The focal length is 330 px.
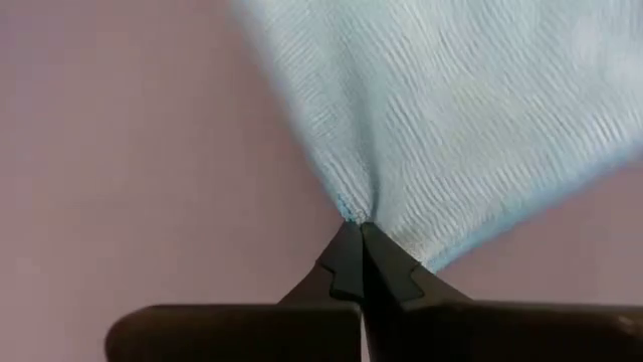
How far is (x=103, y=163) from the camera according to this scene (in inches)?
4.70

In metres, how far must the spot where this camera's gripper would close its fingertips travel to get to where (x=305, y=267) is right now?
0.026

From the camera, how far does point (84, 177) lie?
12.0 centimetres

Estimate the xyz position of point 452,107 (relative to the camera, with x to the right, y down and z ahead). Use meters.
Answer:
(0.042, -0.025, 0.106)

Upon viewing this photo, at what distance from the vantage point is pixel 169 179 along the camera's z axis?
0.120 metres

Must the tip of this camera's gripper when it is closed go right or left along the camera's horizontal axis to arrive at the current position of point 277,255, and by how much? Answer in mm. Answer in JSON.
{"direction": "left", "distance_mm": 28}

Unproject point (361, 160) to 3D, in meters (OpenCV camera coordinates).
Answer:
(0.013, -0.008, 0.112)

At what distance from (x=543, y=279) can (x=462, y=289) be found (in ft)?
0.102

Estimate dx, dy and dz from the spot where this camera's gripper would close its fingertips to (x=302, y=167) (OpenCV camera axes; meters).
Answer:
(-0.018, -0.024, 0.008)

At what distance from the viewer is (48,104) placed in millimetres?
117

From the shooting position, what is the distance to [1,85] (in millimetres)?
116

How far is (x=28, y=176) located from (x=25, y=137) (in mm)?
14

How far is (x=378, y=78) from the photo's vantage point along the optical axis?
10.7cm

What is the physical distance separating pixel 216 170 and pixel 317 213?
0.040m

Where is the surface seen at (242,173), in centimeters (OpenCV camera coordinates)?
(-2.9, -0.3, 11.9)

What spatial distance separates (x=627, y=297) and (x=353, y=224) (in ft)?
0.359

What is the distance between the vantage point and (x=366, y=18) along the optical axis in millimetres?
105

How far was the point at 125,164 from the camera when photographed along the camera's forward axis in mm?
119

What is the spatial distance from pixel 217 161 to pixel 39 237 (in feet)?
0.248

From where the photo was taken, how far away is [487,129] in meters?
0.106

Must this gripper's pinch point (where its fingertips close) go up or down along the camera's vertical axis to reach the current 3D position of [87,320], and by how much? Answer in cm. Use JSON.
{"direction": "down", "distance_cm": 3.6}
